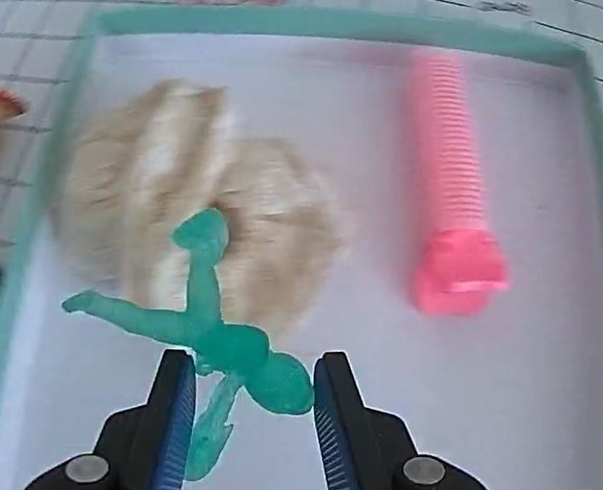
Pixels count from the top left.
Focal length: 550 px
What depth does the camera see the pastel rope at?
I can't find the pastel rope in this picture.
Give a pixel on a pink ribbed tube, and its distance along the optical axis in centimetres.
(x=452, y=182), 19.4cm
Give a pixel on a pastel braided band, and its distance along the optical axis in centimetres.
No pastel braided band in view, so I can't say.
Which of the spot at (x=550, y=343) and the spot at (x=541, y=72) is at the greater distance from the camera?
The spot at (x=541, y=72), by depth.
